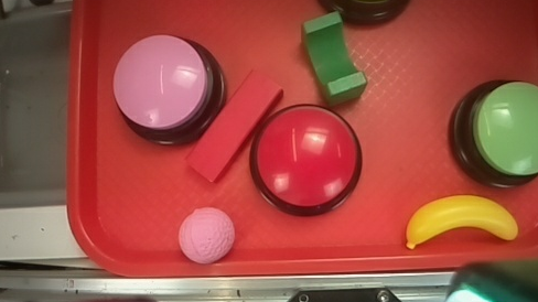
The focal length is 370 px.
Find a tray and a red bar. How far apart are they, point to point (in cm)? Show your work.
Tray: pixel (94, 241), depth ≈ 30.4 cm
Red bar: pixel (235, 126), depth ≈ 30.3 cm
Gap in the image plane ≈ 15.7 cm
Depth gap = 30.4 - 30.3 = 0.1 cm
Total distance = √(gap in the image plane² + depth gap²) = √(15.7² + 0.1²) = 15.7 cm
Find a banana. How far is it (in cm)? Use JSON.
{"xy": [461, 219], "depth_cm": 28.6}
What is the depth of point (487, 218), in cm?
28.6
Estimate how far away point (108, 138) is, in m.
0.318
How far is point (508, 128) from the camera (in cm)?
27.4
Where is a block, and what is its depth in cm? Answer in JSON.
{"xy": [333, 57], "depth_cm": 30.2}
